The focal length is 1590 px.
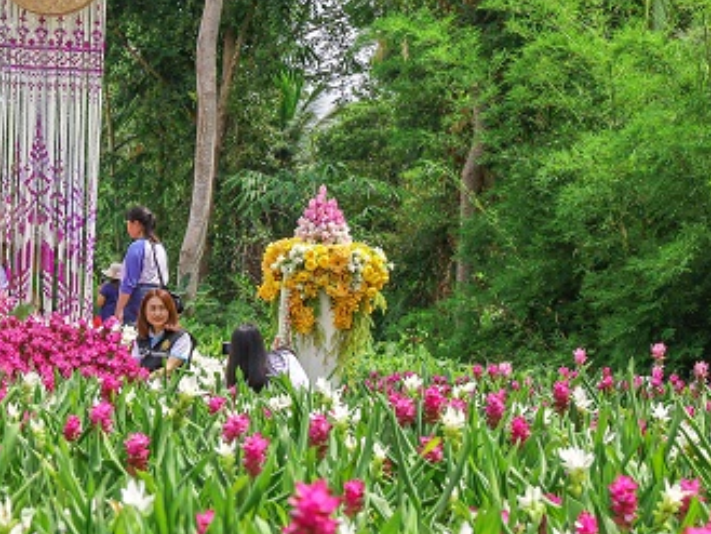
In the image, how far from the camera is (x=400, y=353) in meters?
14.8

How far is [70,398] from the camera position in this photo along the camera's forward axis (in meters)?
4.08

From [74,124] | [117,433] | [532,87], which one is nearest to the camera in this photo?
[117,433]

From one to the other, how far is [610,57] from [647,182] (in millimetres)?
1370

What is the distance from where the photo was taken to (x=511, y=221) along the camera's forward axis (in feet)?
48.1

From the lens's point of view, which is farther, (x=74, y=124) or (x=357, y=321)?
(x=74, y=124)

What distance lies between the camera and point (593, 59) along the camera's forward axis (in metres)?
13.6

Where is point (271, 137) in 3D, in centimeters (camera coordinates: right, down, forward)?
(-106, -164, 2012)

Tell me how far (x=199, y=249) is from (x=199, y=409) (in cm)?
1176

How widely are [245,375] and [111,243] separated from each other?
13.7 m

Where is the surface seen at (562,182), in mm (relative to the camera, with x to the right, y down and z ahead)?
(1759, -726, 13873)

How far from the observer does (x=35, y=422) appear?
3553 mm

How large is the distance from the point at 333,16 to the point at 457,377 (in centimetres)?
1391

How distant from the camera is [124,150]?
20.6 metres

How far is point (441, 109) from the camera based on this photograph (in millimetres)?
16950

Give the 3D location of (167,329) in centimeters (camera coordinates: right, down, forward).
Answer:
(-90, 30, 757)

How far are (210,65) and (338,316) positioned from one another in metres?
8.06

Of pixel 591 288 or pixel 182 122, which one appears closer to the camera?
pixel 591 288

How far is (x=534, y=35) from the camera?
47.5 feet

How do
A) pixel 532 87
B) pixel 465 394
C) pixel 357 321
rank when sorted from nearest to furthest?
pixel 465 394
pixel 357 321
pixel 532 87

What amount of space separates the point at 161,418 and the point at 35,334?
3824mm

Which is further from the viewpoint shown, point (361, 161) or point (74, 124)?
point (361, 161)

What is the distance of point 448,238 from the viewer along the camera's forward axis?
56.4ft
